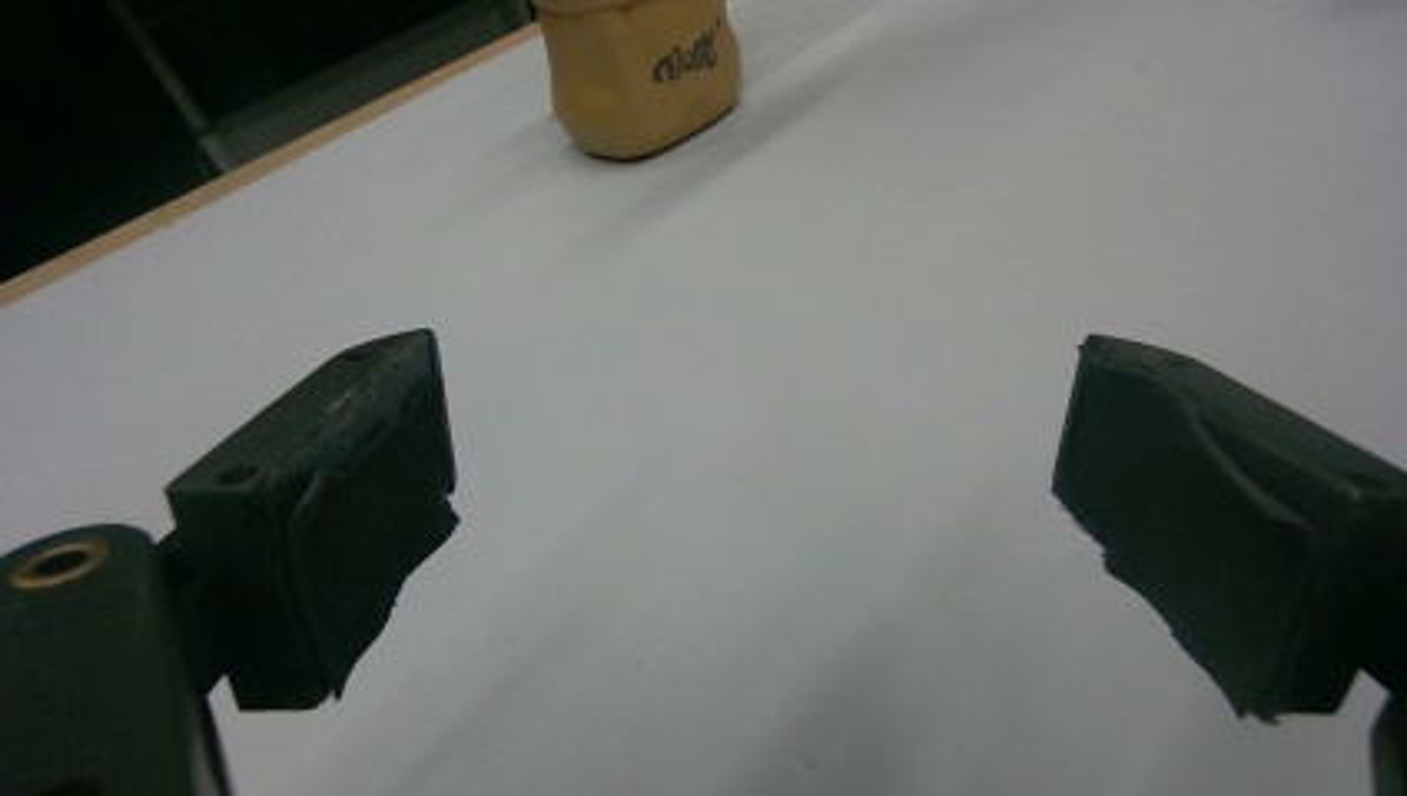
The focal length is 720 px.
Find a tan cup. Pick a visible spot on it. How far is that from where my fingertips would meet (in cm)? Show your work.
Where the fingertips would meet: at (767, 411), depth ≈ 11.2 cm
Tan cup: at (642, 54), depth ≈ 27.7 cm
Ahead = object depth - fingertip depth = 27.7 - 11.2 = 16.5 cm
Right of the fingertips ≈ -3.4 cm
Down from the fingertips ≈ -13.5 cm
Total distance = √(ahead² + right² + down²) = √(16.5² + (-3.4)² + (-13.5)²) = 21.6 cm
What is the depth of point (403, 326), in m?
0.253
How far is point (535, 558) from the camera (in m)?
0.169
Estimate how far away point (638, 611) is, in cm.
15.4
